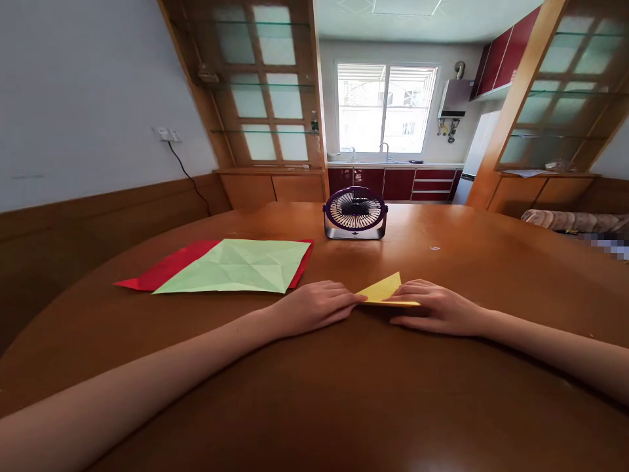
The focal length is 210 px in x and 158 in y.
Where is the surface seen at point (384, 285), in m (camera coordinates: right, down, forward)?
(0.125, 0.118, 0.352)

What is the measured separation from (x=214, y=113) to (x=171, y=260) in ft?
6.225

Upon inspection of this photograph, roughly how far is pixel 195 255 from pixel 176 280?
0.346 feet

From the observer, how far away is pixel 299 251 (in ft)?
1.598

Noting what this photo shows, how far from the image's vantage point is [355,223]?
1.733ft

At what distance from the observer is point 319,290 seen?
0.896ft

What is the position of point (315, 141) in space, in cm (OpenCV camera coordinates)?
(1.9, -100.1, 171.4)

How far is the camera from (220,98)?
174.7 cm

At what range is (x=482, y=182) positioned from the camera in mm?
1610

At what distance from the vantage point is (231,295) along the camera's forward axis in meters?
0.388

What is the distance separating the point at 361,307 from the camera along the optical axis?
12.56 inches

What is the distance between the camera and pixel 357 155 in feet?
10.861

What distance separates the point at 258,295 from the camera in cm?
37.9

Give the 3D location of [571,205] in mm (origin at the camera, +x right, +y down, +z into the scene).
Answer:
(2435, -396, 1526)
